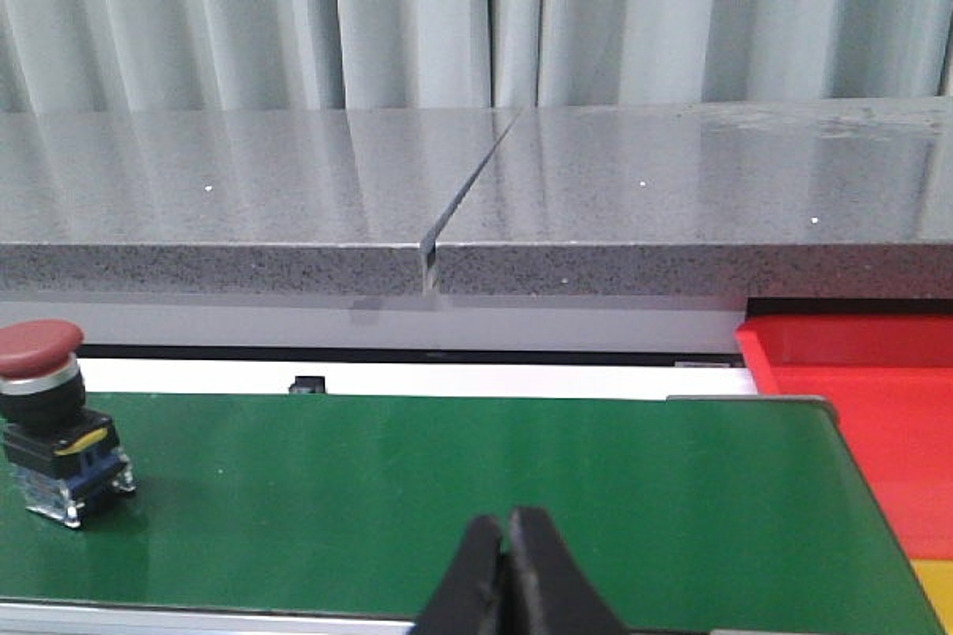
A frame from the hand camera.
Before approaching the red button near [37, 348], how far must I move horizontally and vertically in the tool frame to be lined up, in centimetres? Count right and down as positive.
-17.4, 2.5
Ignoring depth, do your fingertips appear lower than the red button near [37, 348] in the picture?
yes
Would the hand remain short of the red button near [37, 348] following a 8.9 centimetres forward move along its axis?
yes
